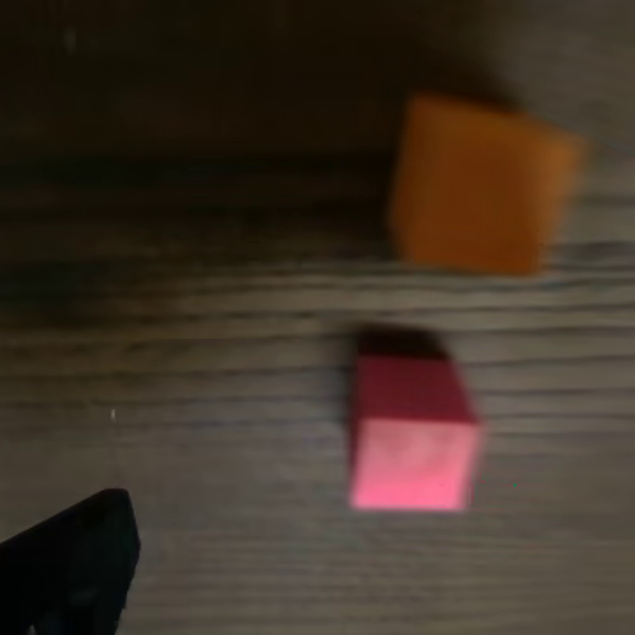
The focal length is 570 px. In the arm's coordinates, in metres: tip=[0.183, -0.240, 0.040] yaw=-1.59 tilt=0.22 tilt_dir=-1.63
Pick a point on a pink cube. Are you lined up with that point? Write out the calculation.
Pink cube: pixel (413, 441)
Spot straight below the gripper: (381, 426)
Gap right in the image ≈ 0.006 m
Gap up in the image ≈ -0.004 m
Image right, in the arm's axes = (cos(yaw), sin(yaw)) = (cos(-1.59), sin(-1.59)) = (-0.019, -1.000)
Image up, in the arm's axes = (-sin(yaw), cos(yaw)) = (1.000, -0.019)
Move = gap right × image right + gap up × image up = 0.006 × (-0.019, -1.000) + (-0.004) × (1.000, -0.019) = (-0.004, -0.006) m
Goal = tip + move = (0.183, -0.240) + (-0.004, -0.006) = (0.179, -0.246) m
Distance to move = √((-0.004)² + (-0.006)²) = 0.007 m
Lined up (within 0.02 m)? 0.007 < 0.02, so yes
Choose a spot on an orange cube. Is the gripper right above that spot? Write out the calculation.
Orange cube: pixel (482, 184)
Spot straight below the gripper: (381, 426)
Gap right in the image ≈ 0.019 m
Gap up in the image ≈ 0.051 m
Image right, in the arm's axes = (cos(yaw), sin(yaw)) = (cos(-1.59), sin(-1.59)) = (-0.019, -1.000)
Image up, in the arm's axes = (-sin(yaw), cos(yaw)) = (1.000, -0.019)
Move = gap right × image right + gap up × image up = 0.019 × (-0.019, -1.000) + 0.051 × (1.000, -0.019) = (0.051, -0.020) m
Goal = tip + move = (0.183, -0.240) + (0.051, -0.020) = (0.234, -0.260) m
Distance to move = √(0.051² + (-0.020)²) = 0.055 m
Lined up (within 0.02 m)? 0.055 ≥ 0.02, so no
